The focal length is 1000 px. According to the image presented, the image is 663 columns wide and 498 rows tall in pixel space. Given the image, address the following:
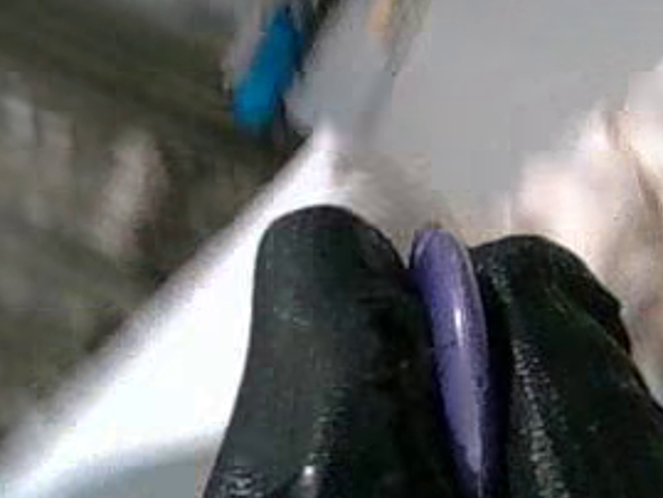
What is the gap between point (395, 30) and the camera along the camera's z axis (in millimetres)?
971

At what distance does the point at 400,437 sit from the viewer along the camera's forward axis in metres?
0.063

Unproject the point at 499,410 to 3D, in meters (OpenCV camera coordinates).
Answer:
(0.012, 0.011, 0.071)

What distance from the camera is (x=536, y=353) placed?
0.233 feet

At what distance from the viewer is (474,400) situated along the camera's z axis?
0.230ft

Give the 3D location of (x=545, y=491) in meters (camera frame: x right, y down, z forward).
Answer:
(0.013, 0.015, 0.063)

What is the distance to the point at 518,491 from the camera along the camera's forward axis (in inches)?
2.57

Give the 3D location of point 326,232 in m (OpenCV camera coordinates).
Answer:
(0.000, -0.001, 0.083)

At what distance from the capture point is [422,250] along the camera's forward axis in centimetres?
8.5

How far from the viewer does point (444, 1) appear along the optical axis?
2.631 ft

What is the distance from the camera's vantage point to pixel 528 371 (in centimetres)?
7.0

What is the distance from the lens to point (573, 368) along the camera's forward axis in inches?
2.71
